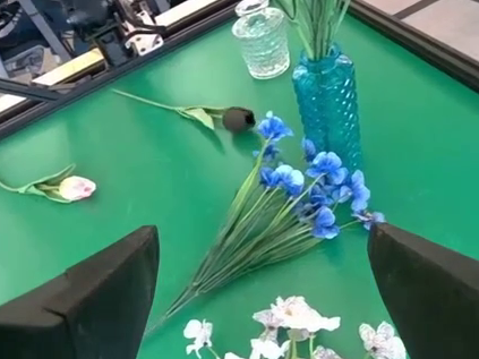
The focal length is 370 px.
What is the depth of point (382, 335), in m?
0.284
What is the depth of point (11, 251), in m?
0.491
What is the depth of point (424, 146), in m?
0.382
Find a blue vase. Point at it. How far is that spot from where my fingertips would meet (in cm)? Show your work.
Where the fingertips would meet: at (261, 243), depth ≈ 10.9 cm
Blue vase: at (324, 82), depth ≈ 31.2 cm
Ahead = object depth − fingertip depth = 31.2 − 10.9 = 20.3 cm
Right of the fingertips ≈ 7.4 cm
Down from the fingertips ≈ -10.2 cm
Distance = √(ahead² + right² + down²) = √(20.3² + 7.4² + (-10.2)²) = 23.9 cm
